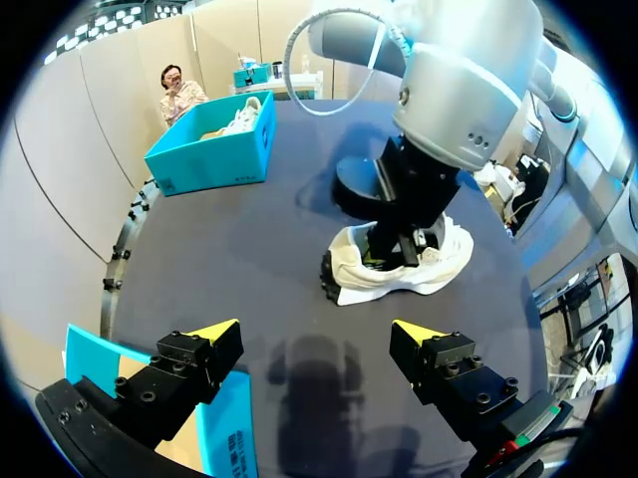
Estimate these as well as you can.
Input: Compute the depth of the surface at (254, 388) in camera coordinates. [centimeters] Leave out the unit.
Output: 24.2
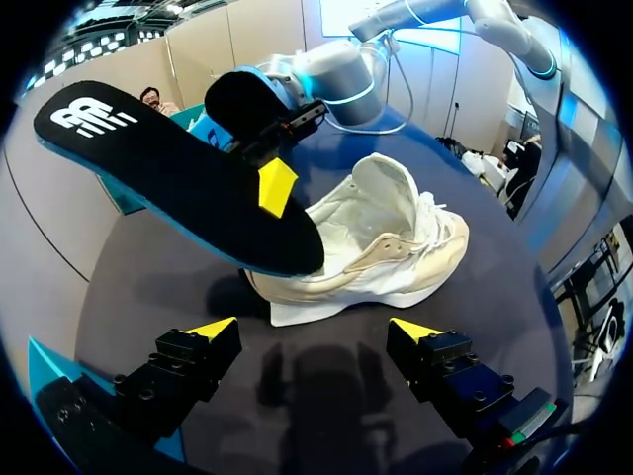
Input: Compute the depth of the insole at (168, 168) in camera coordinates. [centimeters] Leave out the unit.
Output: 7.8
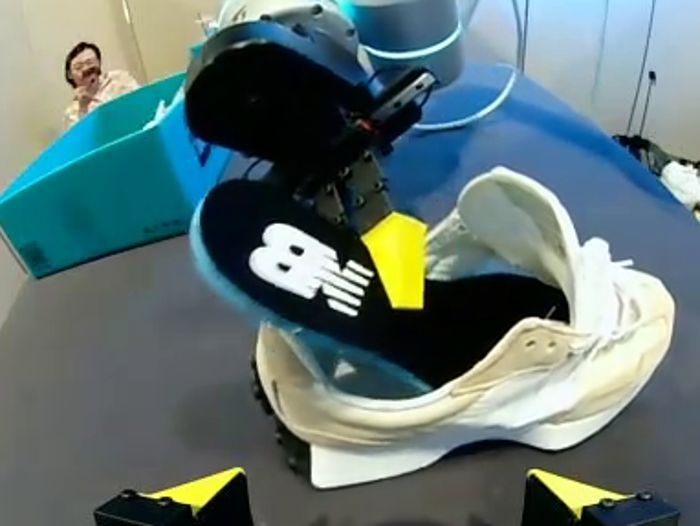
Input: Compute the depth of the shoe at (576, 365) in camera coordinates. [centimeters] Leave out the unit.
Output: 17.2
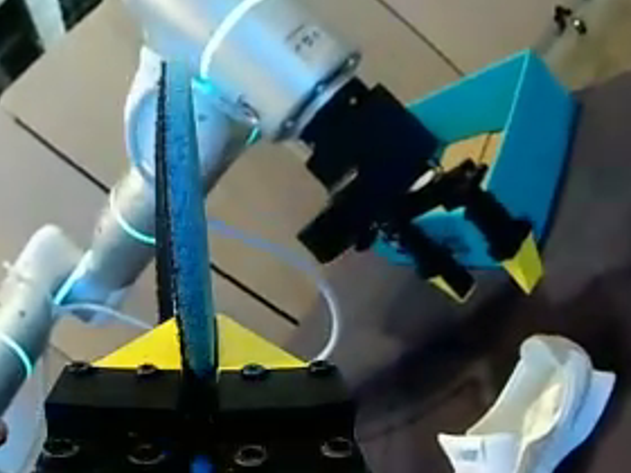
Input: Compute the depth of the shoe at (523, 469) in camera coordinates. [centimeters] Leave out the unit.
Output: 35.2
